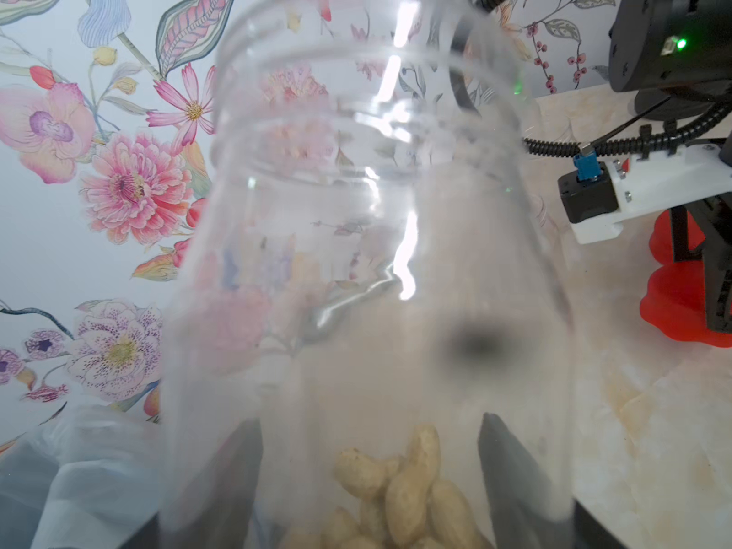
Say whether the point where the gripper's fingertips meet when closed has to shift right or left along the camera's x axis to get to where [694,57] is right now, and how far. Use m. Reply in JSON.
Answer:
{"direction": "right", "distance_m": 0.156}

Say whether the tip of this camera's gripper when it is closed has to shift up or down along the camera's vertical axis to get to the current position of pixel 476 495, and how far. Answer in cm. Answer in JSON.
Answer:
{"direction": "down", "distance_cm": 5.6}

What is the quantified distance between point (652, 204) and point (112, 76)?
1.699 ft

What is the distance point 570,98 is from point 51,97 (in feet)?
2.520

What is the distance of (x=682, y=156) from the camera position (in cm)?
18.8

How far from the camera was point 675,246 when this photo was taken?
249mm

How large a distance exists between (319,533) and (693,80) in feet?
0.944

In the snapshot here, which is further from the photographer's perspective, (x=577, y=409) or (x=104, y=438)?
(x=577, y=409)

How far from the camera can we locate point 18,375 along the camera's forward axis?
346 mm

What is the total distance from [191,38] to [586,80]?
2.364 feet

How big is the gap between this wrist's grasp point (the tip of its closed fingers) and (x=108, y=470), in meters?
0.196

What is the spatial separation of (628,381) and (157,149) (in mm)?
560

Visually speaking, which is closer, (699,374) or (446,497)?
(446,497)

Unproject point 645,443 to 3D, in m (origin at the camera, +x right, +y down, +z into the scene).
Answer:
(0.232, 0.131, 0.251)

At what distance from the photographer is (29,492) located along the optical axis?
0.776ft

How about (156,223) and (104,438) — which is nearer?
(104,438)

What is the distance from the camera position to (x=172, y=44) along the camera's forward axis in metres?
0.369

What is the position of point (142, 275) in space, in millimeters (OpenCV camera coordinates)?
(-281, 0, 395)

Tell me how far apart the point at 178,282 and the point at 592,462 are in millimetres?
492

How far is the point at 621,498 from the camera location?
0.792 ft

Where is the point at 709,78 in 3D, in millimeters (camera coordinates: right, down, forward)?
(171, -91, 146)

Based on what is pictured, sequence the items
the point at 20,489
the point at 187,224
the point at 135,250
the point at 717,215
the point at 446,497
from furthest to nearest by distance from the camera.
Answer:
the point at 187,224
the point at 135,250
the point at 20,489
the point at 717,215
the point at 446,497

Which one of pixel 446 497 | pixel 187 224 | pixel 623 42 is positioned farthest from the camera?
pixel 187 224

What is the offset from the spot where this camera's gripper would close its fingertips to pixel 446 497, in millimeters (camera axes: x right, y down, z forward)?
(14, -4, -31)

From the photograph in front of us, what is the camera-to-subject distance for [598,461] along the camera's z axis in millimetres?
261

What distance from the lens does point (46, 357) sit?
1.171 ft

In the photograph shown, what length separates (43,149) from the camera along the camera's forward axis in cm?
32.4
